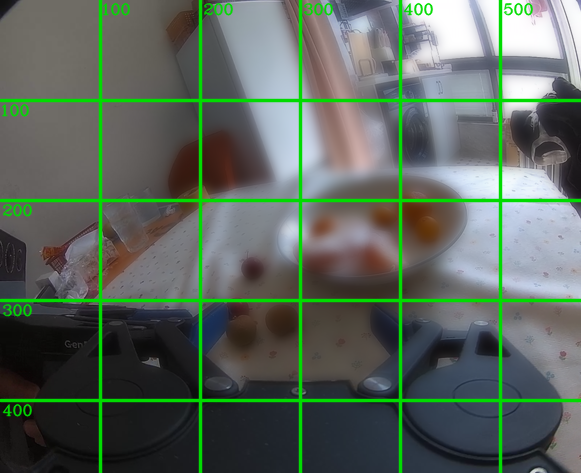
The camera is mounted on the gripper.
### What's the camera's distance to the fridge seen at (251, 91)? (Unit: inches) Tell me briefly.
It's roughly 37.5 inches from the lens.

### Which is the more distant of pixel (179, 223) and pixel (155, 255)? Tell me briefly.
Pixel (179, 223) is further away.

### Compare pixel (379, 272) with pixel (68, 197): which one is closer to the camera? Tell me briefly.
I'd say pixel (379, 272).

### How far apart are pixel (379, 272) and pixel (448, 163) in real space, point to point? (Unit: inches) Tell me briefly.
Looks like 94.8 inches.

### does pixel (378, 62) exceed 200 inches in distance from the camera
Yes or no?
No

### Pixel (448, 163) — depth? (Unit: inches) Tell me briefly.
The camera is 83.7 inches from pixel (448, 163).

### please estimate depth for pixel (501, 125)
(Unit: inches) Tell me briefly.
I'd estimate 70.8 inches.

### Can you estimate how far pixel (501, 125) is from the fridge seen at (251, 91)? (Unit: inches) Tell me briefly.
They're about 89.2 inches apart.

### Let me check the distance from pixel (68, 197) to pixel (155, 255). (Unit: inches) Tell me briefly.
Around 40.4 inches, point to point.

